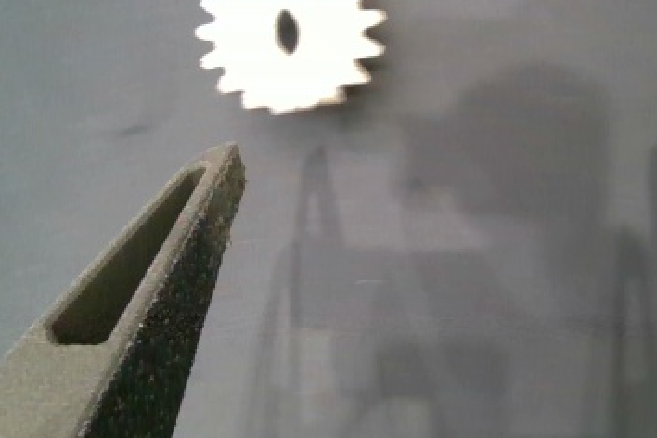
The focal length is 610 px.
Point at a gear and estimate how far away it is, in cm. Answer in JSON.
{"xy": [292, 67], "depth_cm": 15.6}
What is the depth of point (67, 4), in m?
0.189
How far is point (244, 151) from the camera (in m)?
0.188
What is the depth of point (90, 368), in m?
0.073
